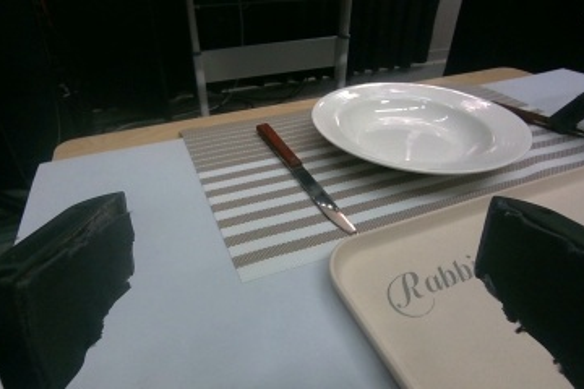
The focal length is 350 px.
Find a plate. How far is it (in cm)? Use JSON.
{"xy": [422, 128], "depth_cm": 40.6}
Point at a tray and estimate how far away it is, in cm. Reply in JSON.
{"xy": [446, 341], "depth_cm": 20.0}
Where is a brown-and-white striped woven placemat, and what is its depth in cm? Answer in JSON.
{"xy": [279, 234], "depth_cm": 28.0}
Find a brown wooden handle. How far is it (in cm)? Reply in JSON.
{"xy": [266, 133], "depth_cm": 40.2}
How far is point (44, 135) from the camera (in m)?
1.252
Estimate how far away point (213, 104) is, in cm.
206.0
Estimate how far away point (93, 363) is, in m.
0.198
